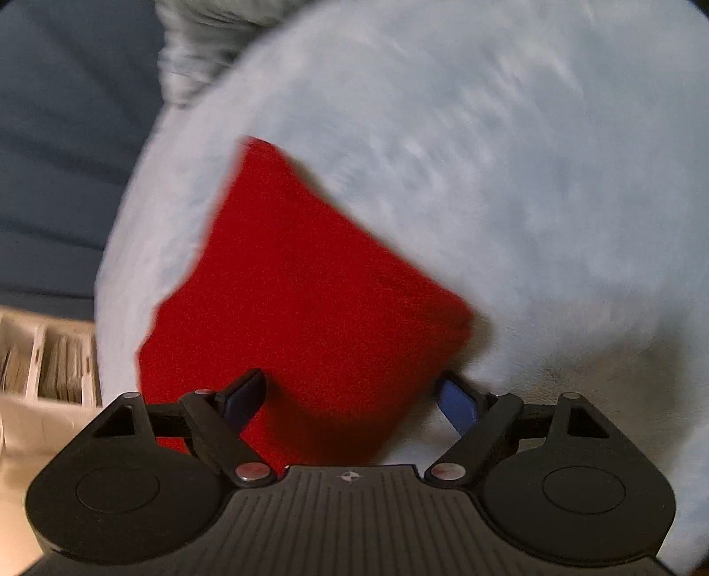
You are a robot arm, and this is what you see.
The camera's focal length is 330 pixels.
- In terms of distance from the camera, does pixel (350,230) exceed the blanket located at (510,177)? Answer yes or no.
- yes
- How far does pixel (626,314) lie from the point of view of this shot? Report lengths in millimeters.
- Pixel (626,314) sits about 96 mm away.
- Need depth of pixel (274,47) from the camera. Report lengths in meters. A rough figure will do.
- Close to 0.41 m.
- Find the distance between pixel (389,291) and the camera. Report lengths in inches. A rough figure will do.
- That's 6 in.
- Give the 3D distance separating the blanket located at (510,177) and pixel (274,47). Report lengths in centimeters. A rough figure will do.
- That's roughly 48 cm.
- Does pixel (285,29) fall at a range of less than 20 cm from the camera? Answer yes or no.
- no
